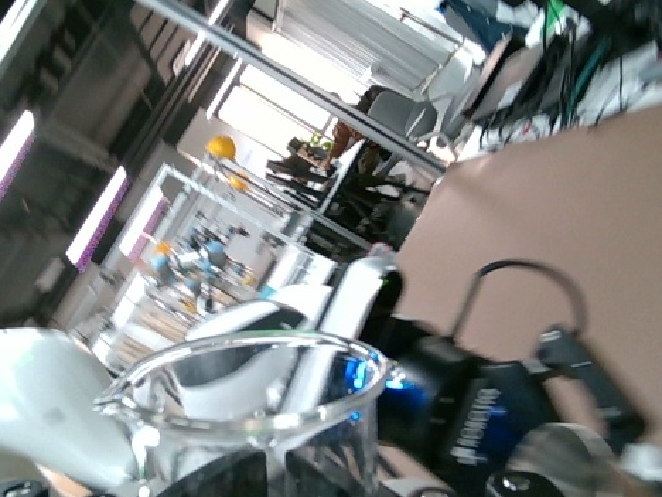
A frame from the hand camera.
The distance between the lens and pixel [466, 465] is twenty-six centimetres.
Between pixel [518, 64] and pixel [596, 26], the lens is nearest to pixel [596, 26].
Pixel [318, 105] sits one hundred forty-three centimetres from the camera.
For pixel [2, 36] versus pixel [227, 317], the deeper object is pixel [2, 36].
